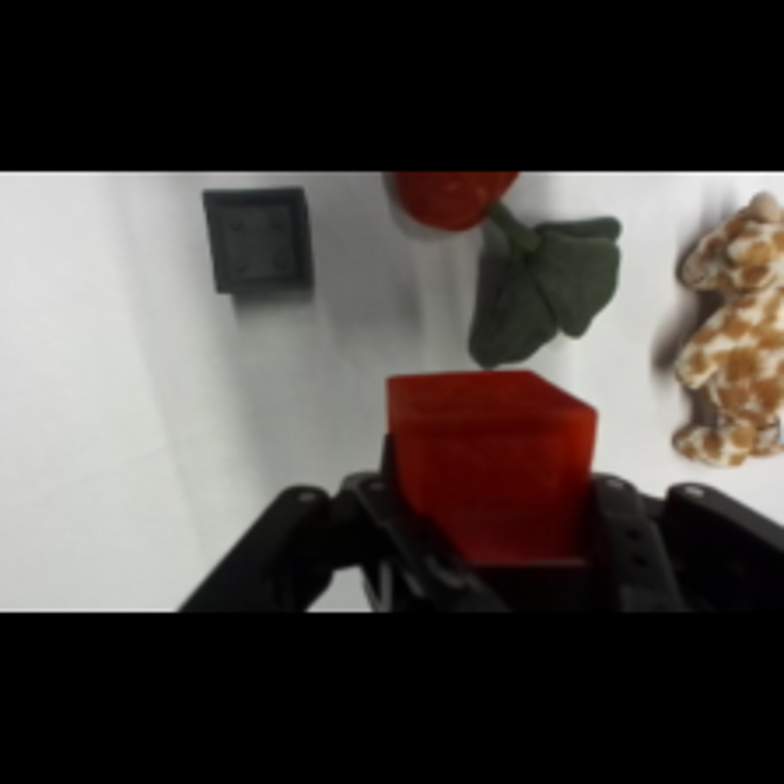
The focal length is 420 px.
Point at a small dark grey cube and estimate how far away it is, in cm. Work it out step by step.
Pixel: (260, 239)
Opposite edges: (210, 243), (308, 237)
Size in the image = √((308 − 210)² + (243 − 237)²) = 98 px
True size ≈ 5.3 cm
Distance from the camera = focal length × true size / size in the image = 420 × 5.3 / 98 = 22.7 cm
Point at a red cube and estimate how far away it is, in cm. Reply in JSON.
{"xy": [498, 460], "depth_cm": 11.3}
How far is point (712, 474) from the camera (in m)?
0.36
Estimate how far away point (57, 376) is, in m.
0.29
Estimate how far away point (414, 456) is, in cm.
11.2
